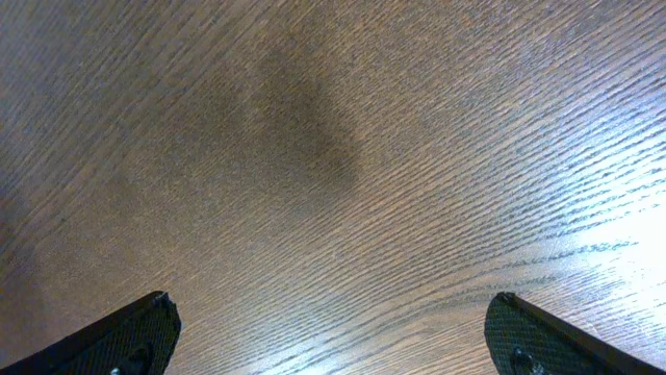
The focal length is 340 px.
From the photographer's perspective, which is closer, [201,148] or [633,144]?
[633,144]

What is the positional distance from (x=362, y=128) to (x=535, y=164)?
74 millimetres

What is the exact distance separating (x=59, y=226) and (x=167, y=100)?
0.121 meters

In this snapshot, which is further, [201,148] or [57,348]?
[201,148]

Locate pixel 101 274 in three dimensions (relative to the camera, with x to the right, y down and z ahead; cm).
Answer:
(-14.8, 5.7, 21.7)

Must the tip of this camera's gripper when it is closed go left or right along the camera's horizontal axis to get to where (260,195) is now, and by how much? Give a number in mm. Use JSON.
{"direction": "left", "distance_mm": 35}

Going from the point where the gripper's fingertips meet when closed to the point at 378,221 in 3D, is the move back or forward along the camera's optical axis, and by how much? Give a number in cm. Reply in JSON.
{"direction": "forward", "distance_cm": 6.9}

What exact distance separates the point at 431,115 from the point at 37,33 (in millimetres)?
204

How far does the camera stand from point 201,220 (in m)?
0.186

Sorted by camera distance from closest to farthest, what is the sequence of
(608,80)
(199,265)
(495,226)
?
1. (608,80)
2. (495,226)
3. (199,265)

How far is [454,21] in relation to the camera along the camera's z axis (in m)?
0.131

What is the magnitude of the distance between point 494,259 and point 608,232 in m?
0.046

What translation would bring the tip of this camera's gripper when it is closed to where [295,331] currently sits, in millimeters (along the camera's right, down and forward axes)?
(-20, 49, 100)

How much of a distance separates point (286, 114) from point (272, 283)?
94 mm

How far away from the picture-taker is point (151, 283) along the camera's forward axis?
0.687 feet

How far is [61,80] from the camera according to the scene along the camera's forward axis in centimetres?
18.0

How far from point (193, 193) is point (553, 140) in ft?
0.566

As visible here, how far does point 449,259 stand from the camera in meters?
0.162

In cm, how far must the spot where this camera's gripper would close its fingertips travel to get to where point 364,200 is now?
7.5

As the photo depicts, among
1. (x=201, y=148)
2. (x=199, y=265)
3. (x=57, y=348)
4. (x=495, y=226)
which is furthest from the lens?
(x=199, y=265)

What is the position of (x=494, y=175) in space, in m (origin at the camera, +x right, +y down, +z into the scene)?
(0.071, -0.005, 0.146)

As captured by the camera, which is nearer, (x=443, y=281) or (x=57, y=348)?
(x=57, y=348)

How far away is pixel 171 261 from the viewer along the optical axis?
0.200 metres

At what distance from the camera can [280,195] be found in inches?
6.72

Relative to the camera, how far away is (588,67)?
12.6cm

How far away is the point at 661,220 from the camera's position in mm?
136

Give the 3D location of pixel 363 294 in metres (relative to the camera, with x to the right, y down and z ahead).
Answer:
(0.018, 0.057, 0.178)
